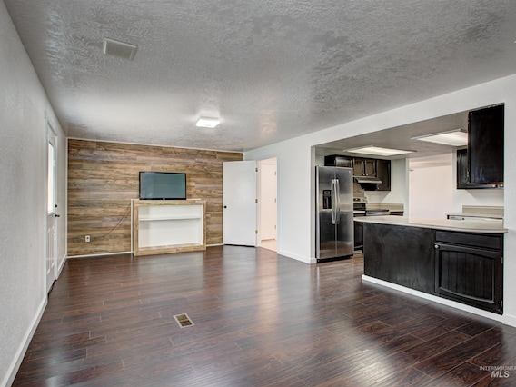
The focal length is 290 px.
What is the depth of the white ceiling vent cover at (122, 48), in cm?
220.0
